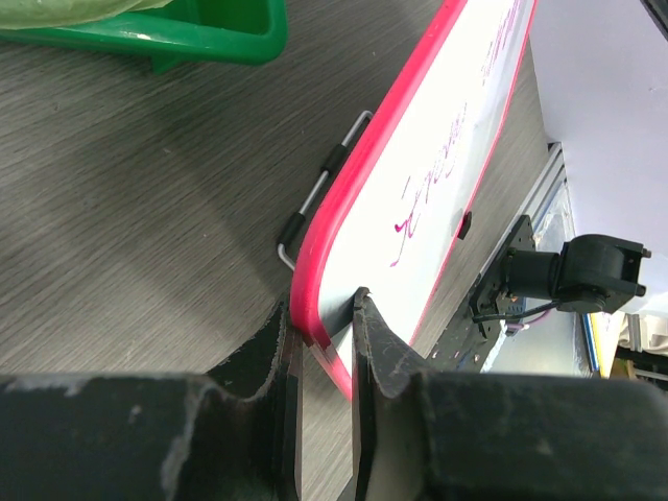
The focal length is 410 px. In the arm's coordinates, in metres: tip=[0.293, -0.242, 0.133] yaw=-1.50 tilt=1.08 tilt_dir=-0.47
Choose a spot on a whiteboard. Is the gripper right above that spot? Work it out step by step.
Whiteboard: pixel (381, 234)
Going straight down, the gripper lands at: (182, 281)
Error right in the image: about 0.013 m
Error up in the image: about 0.025 m
Image right, in the arm's axes = (cos(yaw), sin(yaw)) = (cos(-1.50), sin(-1.50)) = (0.071, -0.997)
Image up, in the arm's axes = (-sin(yaw), cos(yaw)) = (0.997, 0.071)
Move = error right * image right + error up * image up = 0.013 * (0.071, -0.997) + 0.025 * (0.997, 0.071) = (0.026, -0.011) m
New position = tip + move = (0.293, -0.242) + (0.026, -0.011) = (0.319, -0.253) m
Length of the move = sqrt(0.026^2 + (-0.011)^2) = 0.028 m
Lined up (within 0.02 m)? 0.028 >= 0.02, so no
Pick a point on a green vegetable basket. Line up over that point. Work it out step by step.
Green vegetable basket: pixel (237, 33)
Going straight down, the gripper lands at: (182, 281)
Error right in the image: about -0.004 m
Error up in the image: about 0.117 m
Image right, in the arm's axes = (cos(yaw), sin(yaw)) = (cos(-1.50), sin(-1.50)) = (0.071, -0.997)
Image up, in the arm's axes = (-sin(yaw), cos(yaw)) = (0.997, 0.071)
Move = error right * image right + error up * image up = -0.004 * (0.071, -0.997) + 0.117 * (0.997, 0.071) = (0.116, 0.012) m
New position = tip + move = (0.293, -0.242) + (0.116, 0.012) = (0.409, -0.230) m
Length of the move = sqrt(0.116^2 + 0.012^2) = 0.117 m
Lined up before moving (within 0.02 m)? 0.117 >= 0.02, so no
